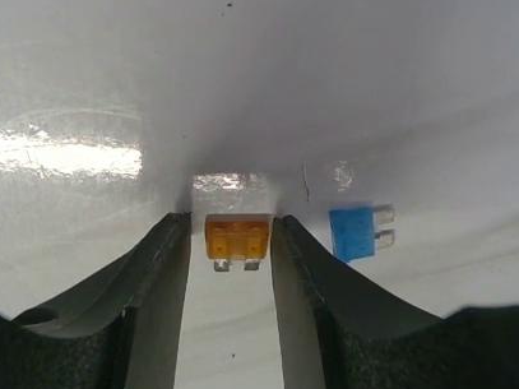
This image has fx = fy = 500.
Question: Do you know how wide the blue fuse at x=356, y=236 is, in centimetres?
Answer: roughly 1.9 cm

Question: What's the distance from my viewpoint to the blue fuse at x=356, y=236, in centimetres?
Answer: Maybe 15.0 cm.

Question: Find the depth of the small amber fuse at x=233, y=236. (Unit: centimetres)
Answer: Estimated at 14.4 cm.

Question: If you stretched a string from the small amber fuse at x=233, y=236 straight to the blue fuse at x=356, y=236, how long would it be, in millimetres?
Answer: Somewhere around 37 mm.

